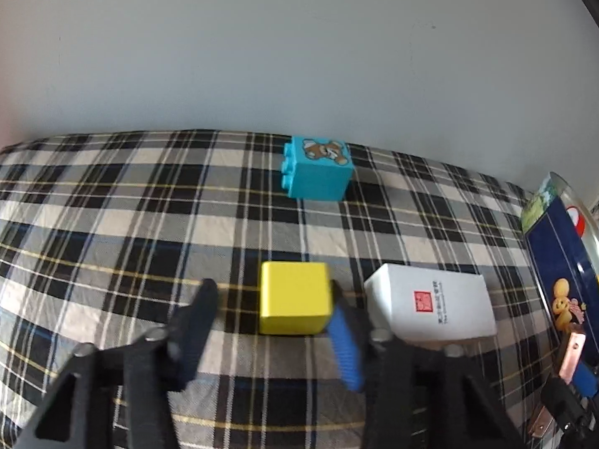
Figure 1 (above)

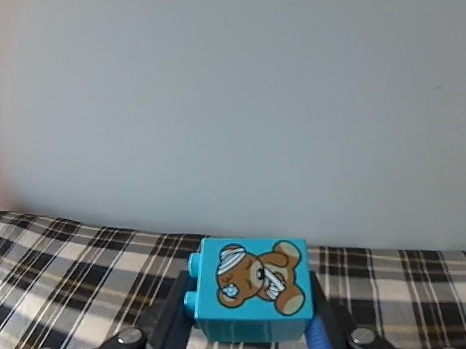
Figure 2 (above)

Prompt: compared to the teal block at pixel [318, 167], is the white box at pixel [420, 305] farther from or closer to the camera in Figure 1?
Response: closer

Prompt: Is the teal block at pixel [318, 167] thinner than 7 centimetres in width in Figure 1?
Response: Yes.

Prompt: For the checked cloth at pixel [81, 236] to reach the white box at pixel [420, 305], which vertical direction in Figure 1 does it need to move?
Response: down

